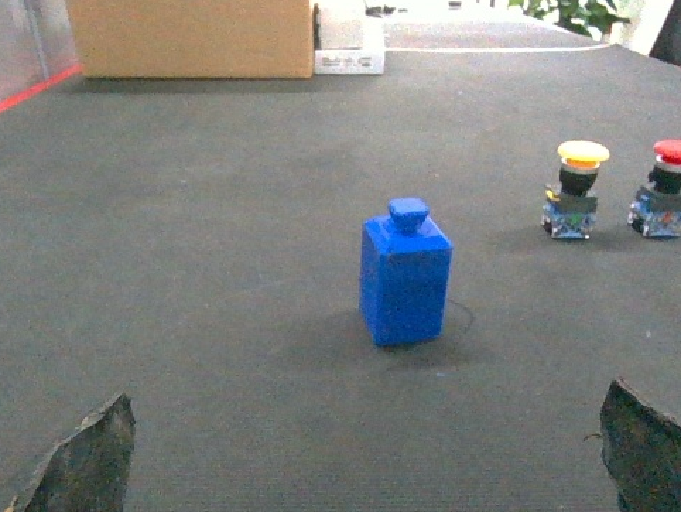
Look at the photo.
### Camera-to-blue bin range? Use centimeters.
34.1

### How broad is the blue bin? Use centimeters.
5.8

